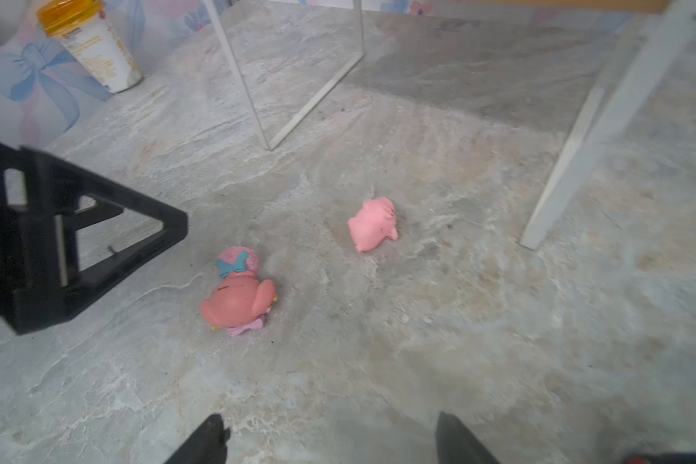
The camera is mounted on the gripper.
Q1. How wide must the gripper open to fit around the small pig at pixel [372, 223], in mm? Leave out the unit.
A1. 38

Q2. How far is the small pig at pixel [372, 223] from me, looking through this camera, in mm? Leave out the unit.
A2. 239

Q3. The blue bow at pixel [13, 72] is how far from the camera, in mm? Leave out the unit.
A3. 438

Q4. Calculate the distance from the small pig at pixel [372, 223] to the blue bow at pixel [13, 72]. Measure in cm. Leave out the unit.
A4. 59.5

